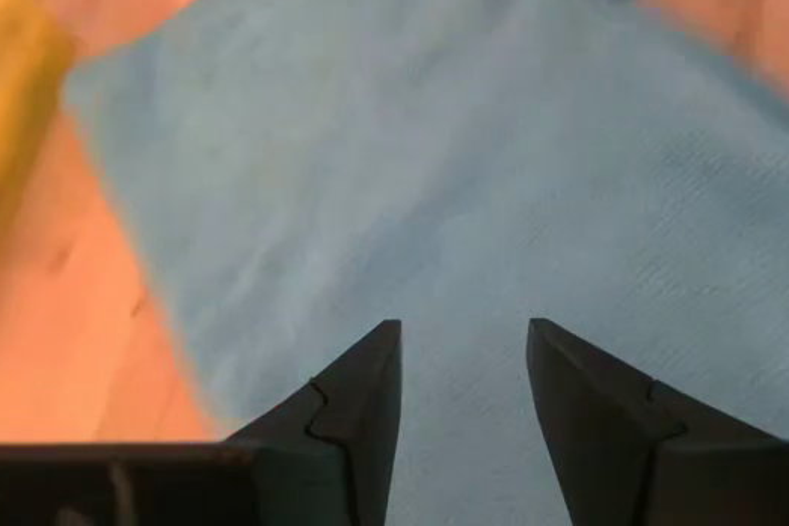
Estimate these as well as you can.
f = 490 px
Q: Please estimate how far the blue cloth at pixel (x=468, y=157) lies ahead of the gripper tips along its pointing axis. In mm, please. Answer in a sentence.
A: For the fingertips to be even with the blue cloth at pixel (x=468, y=157), the arm must advance 67 millimetres.
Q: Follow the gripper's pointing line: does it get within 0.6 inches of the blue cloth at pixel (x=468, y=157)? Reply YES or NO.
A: NO
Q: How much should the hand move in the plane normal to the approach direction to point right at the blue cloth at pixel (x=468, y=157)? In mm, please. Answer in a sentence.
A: It's 4 millimetres right and 32 millimetres up in the gripper's frame.
